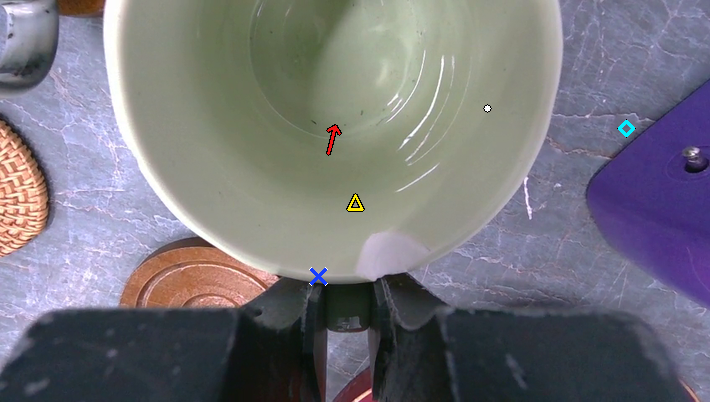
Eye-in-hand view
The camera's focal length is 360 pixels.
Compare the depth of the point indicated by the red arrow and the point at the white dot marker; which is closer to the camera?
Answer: The point at the white dot marker
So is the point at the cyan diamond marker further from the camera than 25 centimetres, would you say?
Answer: No
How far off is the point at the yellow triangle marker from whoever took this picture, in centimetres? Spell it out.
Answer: Eleven centimetres
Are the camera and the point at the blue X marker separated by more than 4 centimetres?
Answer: Yes
